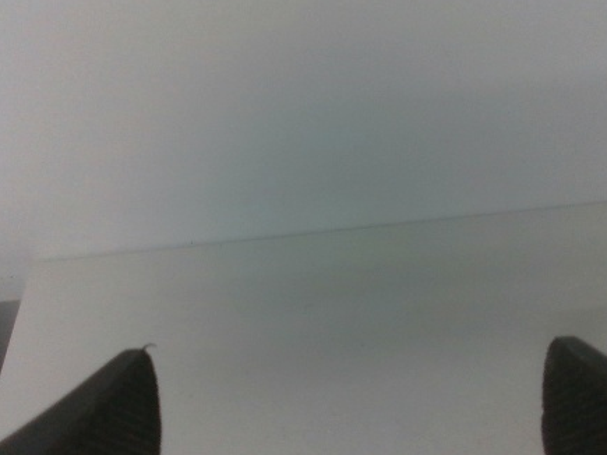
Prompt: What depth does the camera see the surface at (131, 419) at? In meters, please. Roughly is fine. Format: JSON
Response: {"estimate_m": 0.11}

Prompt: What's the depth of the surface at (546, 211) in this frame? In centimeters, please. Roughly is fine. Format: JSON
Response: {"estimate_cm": 75}

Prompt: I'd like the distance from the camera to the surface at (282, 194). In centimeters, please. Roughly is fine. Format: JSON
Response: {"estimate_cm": 70}

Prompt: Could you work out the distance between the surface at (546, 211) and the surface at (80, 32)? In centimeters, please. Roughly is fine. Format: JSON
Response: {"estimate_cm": 55}

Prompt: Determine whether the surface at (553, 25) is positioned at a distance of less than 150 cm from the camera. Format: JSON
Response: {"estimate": true}

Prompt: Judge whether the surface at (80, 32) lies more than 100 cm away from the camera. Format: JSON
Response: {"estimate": false}

